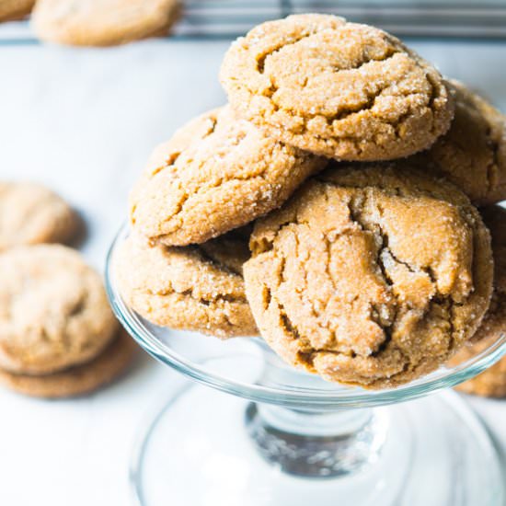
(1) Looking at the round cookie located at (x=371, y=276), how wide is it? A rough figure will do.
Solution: 7 cm
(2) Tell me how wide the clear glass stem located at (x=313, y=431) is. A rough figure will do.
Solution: 4 cm
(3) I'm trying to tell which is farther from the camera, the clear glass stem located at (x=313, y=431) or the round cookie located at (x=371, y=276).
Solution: the clear glass stem
